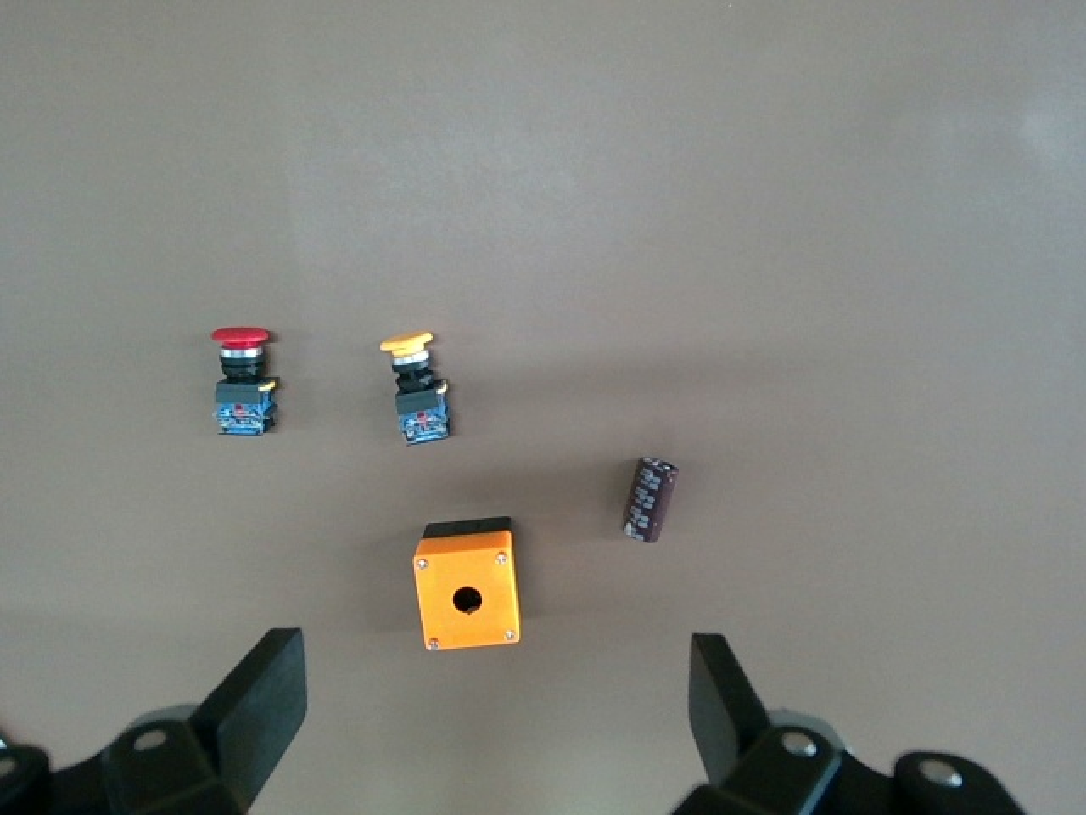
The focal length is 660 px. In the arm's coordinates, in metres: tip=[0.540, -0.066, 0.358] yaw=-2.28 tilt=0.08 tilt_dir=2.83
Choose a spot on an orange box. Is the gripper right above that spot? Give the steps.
Orange box: pixel (467, 590)
Where the gripper would land: (515, 402)
Gap right in the image ≈ -0.039 m
Gap up in the image ≈ -0.136 m
Image right, in the arm's axes = (cos(yaw), sin(yaw)) = (cos(-2.28), sin(-2.28)) = (-0.651, -0.759)
Image up, in the arm's axes = (-sin(yaw), cos(yaw)) = (0.759, -0.651)
Move = gap right * image right + gap up * image up = -0.039 * (-0.651, -0.759) + (-0.136) * (0.759, -0.651) = (-0.078, 0.118) m
Target = tip + move = (0.540, -0.066) + (-0.078, 0.118) = (0.462, 0.052) m
Distance to move = sqrt((-0.078)^2 + 0.118^2) = 0.141 m
Lined up (within 0.02 m)? 0.141 >= 0.02, so no
